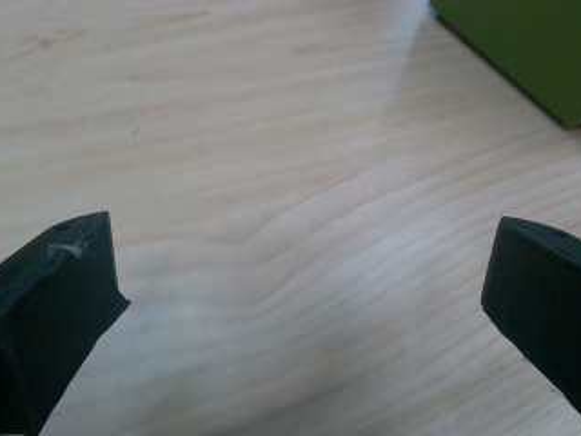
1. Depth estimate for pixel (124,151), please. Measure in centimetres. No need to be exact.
The depth is 17 centimetres.
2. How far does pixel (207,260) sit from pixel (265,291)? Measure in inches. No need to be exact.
My estimate is 1 inch.
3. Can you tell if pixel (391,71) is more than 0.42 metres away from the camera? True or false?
false
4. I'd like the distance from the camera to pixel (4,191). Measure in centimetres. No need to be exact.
Close to 15 centimetres.
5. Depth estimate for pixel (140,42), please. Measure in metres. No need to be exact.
About 0.21 metres.
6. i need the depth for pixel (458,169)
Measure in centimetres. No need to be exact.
It's 18 centimetres away.
